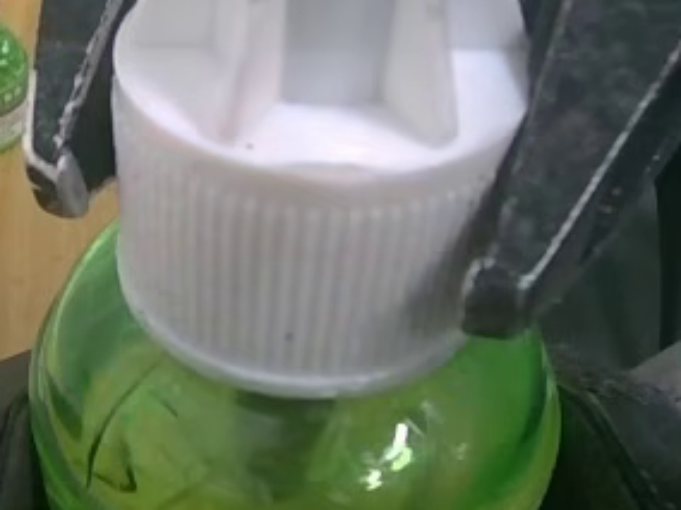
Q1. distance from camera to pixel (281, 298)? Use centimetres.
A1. 5.6 cm

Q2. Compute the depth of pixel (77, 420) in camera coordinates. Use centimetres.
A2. 6.7 cm

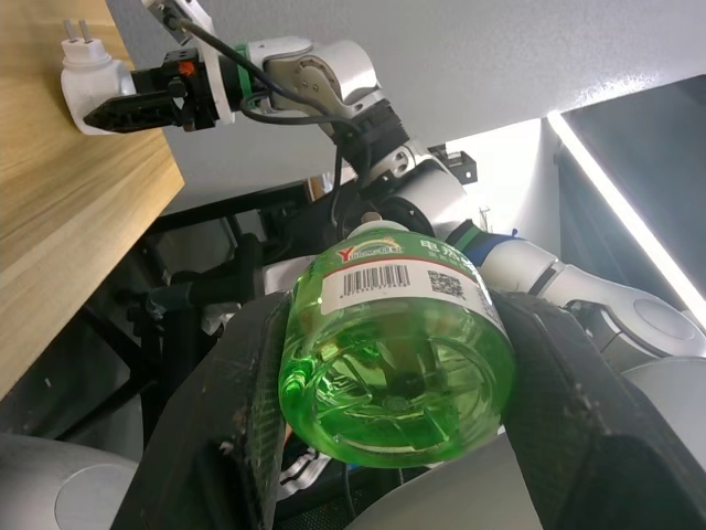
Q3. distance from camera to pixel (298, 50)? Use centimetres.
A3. 33.7 cm

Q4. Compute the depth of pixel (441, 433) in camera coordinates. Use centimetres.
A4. 8.3 cm

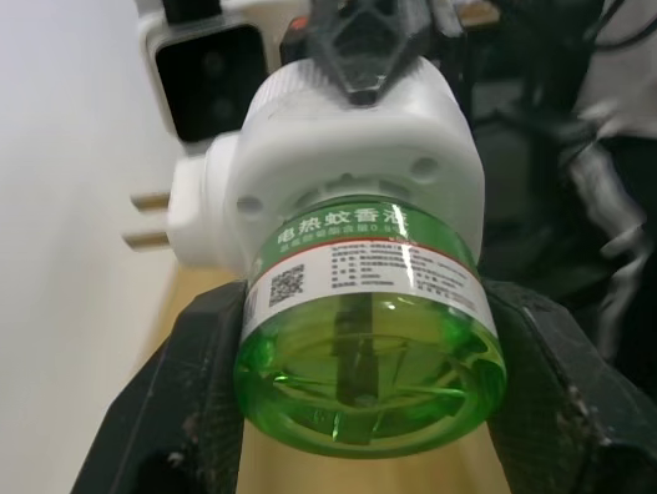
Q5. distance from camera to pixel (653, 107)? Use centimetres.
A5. 88.3 cm

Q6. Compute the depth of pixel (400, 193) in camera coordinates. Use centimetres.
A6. 8.9 cm

